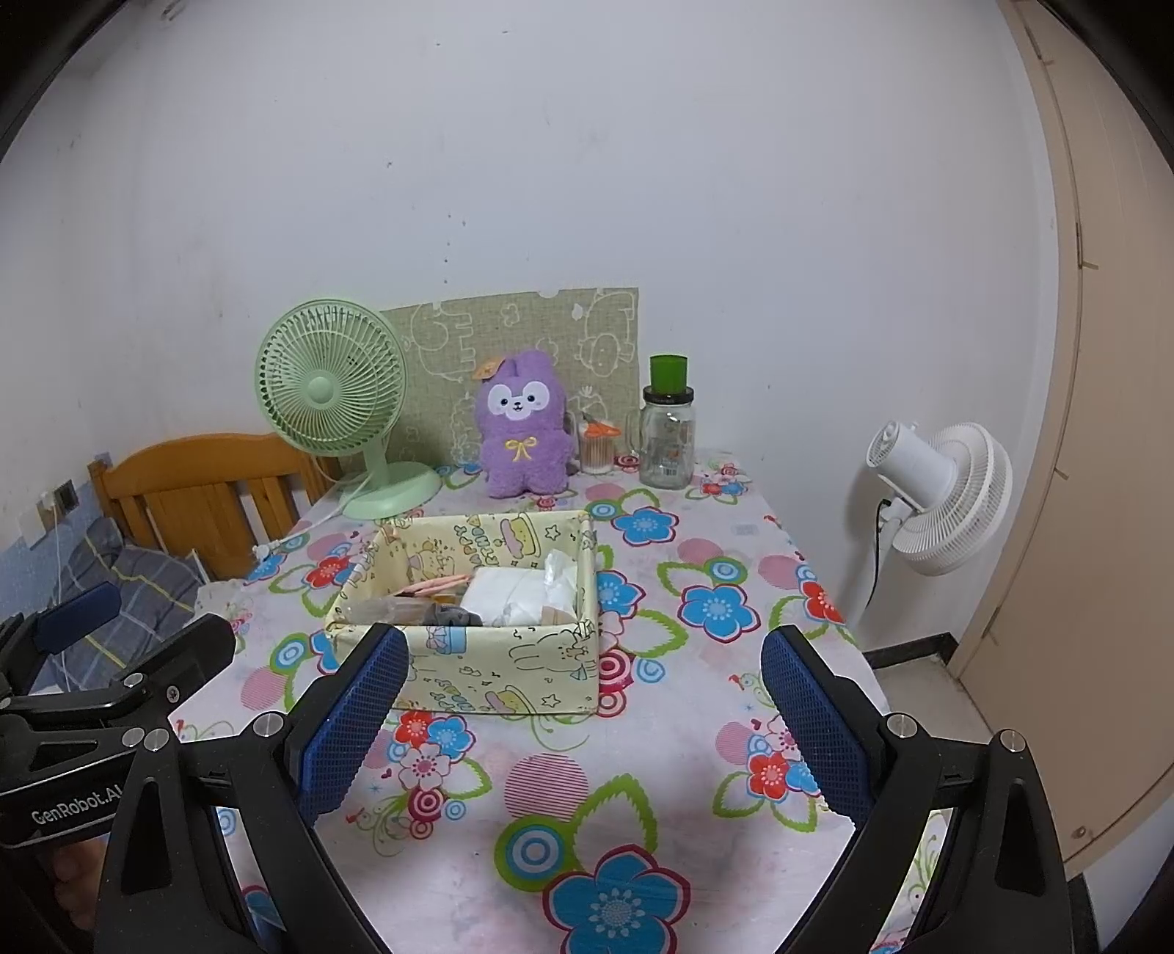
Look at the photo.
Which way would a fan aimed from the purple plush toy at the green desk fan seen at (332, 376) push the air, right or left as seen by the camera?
left
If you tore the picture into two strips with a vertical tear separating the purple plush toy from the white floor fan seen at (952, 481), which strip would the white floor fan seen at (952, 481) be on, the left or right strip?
right
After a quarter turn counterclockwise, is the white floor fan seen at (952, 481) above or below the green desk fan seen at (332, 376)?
above
